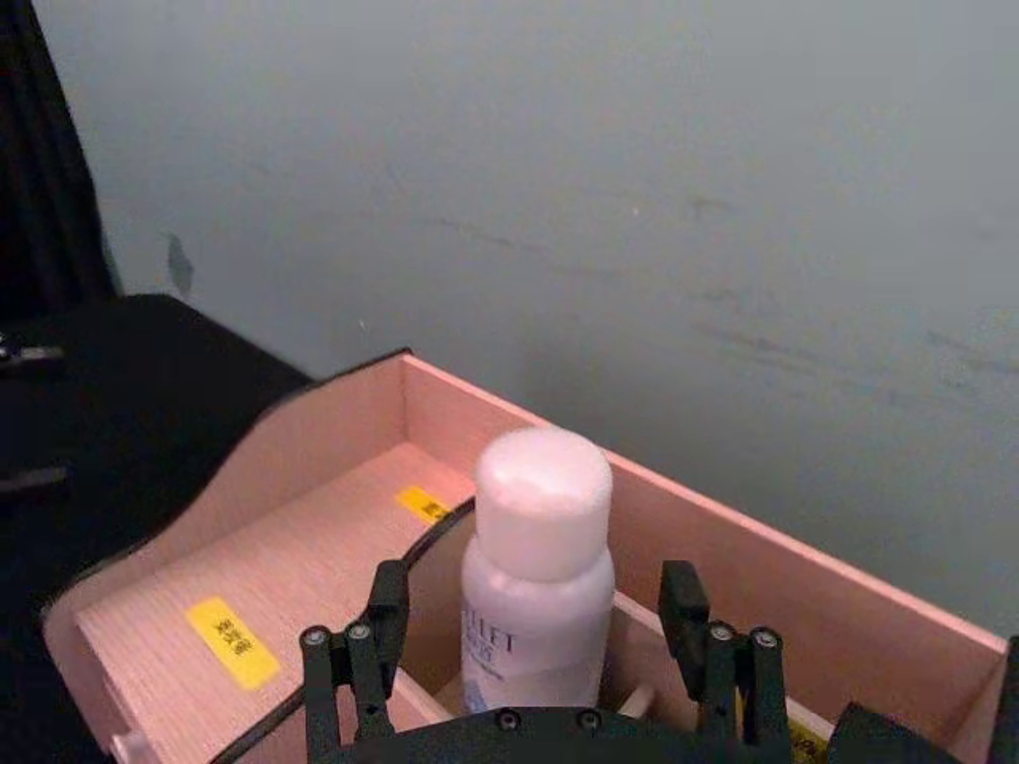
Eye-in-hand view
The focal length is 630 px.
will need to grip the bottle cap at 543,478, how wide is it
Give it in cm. Probably around 3.3 centimeters.
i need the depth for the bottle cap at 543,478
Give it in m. 0.153 meters, roughly.
